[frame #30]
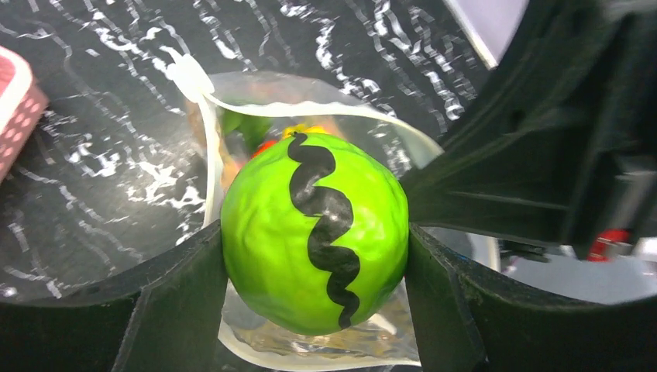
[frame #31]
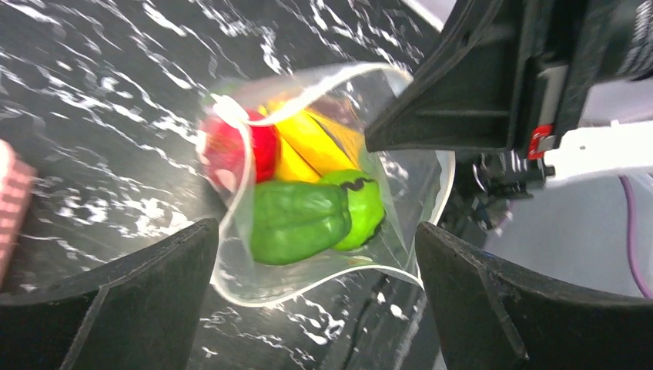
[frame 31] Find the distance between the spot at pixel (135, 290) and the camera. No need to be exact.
About 8 centimetres.

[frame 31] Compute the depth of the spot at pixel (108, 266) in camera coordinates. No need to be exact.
About 9 centimetres.

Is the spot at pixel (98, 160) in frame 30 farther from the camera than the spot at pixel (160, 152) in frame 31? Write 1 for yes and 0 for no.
0

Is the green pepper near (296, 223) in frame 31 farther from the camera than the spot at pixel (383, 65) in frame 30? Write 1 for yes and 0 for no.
0

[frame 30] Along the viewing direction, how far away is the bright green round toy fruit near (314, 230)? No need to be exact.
About 11 centimetres.

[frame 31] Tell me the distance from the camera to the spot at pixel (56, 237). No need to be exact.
About 34 centimetres.

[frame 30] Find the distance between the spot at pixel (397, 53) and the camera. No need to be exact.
About 49 centimetres.

